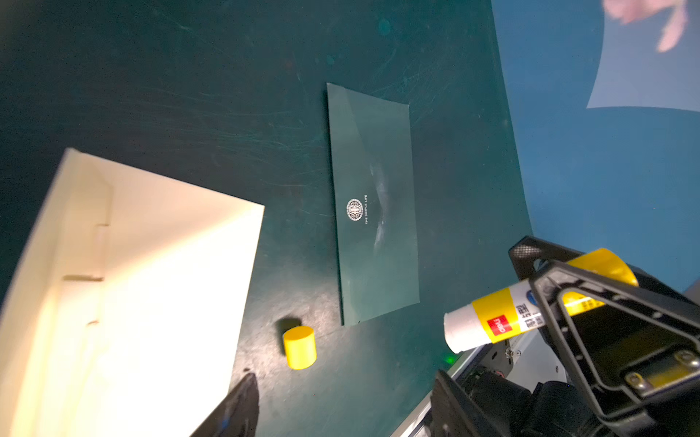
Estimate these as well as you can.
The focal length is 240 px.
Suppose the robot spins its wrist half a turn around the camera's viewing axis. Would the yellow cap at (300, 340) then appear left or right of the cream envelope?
left

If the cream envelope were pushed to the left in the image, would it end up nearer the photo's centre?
no

